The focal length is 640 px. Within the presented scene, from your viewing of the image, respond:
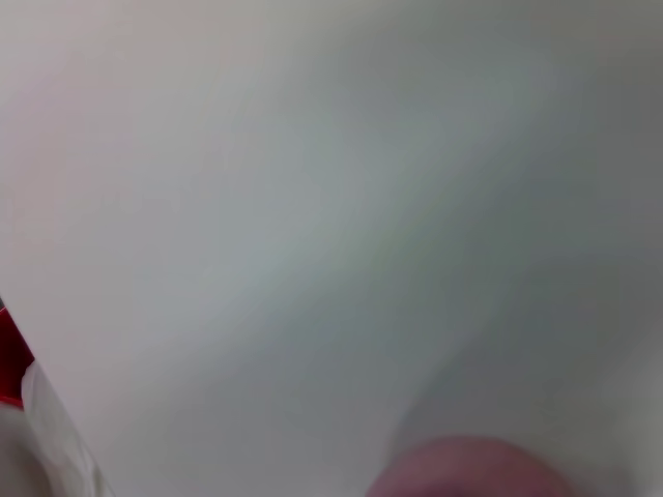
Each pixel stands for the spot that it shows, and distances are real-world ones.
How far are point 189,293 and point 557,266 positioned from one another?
0.13 m

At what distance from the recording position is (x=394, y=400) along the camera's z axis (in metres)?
0.22

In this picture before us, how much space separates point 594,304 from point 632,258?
20 mm

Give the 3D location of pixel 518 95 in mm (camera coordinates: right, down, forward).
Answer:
(72, -52, 228)

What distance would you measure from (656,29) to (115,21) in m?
0.20

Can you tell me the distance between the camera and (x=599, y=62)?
0.23 m

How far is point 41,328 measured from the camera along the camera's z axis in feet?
0.80

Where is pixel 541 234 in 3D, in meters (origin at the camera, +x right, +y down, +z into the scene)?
(0.077, -0.003, 0.220)

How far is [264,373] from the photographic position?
22.7 centimetres

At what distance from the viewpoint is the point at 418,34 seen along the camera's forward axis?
236 millimetres

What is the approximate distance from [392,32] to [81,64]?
0.390 feet

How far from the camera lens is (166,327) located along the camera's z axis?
0.24m

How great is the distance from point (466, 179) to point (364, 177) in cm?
3.6

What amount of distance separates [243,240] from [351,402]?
0.229ft

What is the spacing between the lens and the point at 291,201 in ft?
0.78

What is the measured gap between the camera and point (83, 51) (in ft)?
0.82

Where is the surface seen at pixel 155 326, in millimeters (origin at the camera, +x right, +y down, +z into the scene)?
(-58, 31, 237)

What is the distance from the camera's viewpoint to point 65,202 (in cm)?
24.9
